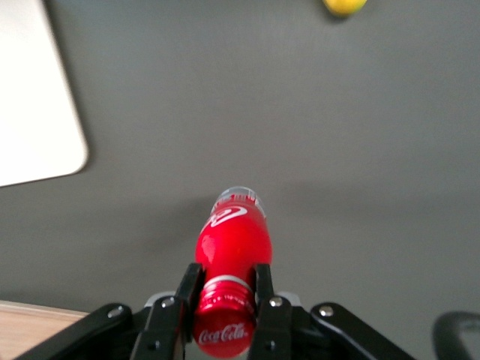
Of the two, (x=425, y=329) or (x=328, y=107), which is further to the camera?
(x=425, y=329)

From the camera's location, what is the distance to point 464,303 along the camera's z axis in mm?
467

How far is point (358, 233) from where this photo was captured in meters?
0.43

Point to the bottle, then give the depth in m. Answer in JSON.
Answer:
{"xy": [230, 244], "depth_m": 0.159}

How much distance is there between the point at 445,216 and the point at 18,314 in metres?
0.64

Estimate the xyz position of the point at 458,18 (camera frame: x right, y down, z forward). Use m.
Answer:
(0.279, -0.211, 0.373)

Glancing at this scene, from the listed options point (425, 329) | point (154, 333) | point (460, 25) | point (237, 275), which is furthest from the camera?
point (425, 329)

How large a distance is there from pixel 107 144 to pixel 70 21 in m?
0.16

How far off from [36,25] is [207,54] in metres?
0.21

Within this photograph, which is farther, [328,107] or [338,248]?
[338,248]

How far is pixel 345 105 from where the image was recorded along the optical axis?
0.39m

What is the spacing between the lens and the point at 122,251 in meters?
0.42

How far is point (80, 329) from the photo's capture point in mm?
95

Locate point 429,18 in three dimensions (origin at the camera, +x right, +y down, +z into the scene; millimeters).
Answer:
(241, -211, 371)

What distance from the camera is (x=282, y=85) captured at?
38.2 cm

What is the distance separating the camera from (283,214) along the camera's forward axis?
0.42m

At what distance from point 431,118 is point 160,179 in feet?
1.27

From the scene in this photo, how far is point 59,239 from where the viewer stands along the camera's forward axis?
16.24 inches
